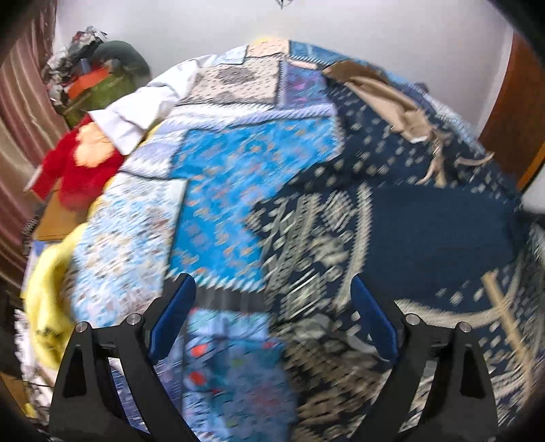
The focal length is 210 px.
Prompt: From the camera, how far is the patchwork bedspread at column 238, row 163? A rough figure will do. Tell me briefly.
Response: Estimated at 308 mm.

